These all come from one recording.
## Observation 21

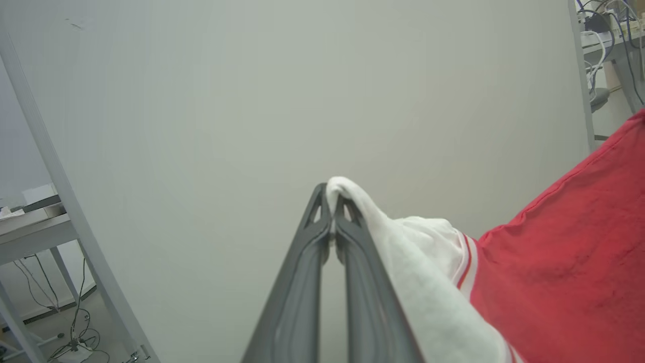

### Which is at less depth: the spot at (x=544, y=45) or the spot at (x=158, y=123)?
spot at (x=158, y=123)

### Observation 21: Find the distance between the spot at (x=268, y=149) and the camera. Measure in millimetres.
424

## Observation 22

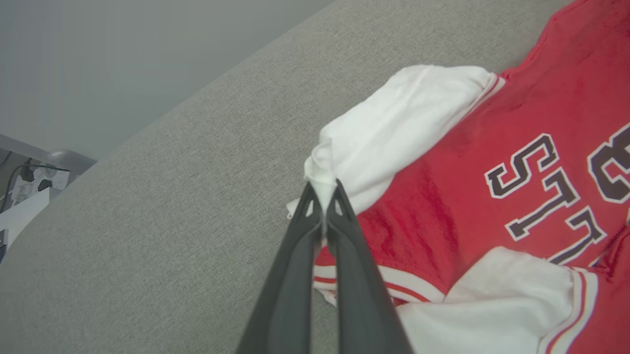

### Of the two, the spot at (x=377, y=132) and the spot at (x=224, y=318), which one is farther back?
spot at (x=224, y=318)

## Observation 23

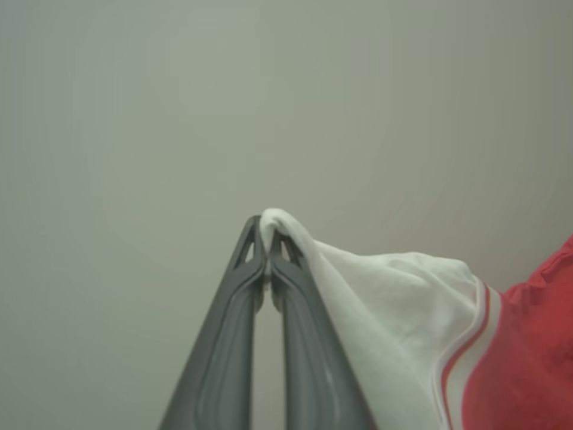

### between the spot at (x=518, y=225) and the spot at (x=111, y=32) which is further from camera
spot at (x=518, y=225)

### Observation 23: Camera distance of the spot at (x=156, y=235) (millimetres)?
314

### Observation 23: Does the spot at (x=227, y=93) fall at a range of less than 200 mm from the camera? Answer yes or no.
No

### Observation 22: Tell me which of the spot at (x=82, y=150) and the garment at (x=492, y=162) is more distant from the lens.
spot at (x=82, y=150)

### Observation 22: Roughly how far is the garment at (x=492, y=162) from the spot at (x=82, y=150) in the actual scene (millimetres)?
683

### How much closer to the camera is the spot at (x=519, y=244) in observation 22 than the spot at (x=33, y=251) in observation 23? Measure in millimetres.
134

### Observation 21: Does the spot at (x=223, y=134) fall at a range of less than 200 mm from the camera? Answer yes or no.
No

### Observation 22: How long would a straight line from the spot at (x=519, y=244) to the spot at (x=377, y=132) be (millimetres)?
142

